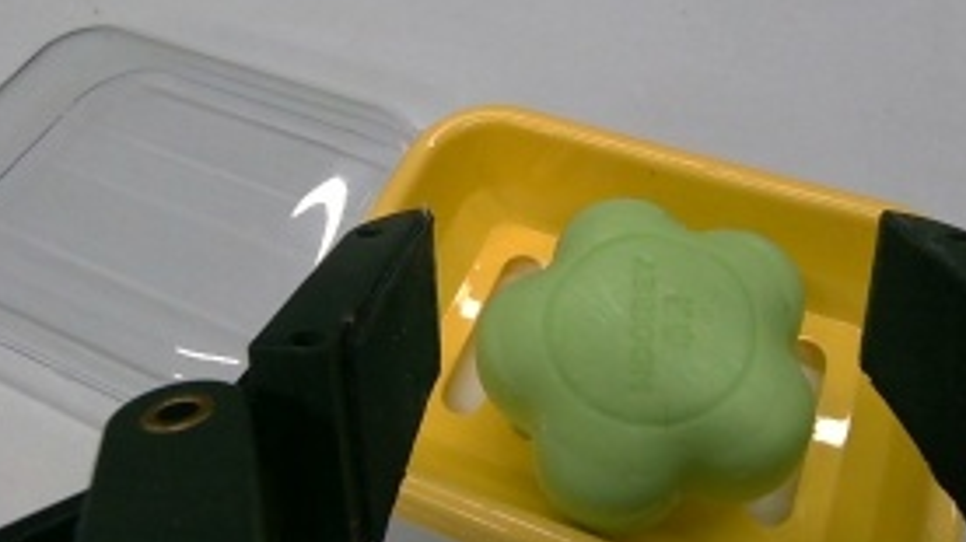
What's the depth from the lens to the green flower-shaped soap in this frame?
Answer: Around 13.4 cm.
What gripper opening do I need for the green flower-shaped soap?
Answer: Around 6.1 cm.
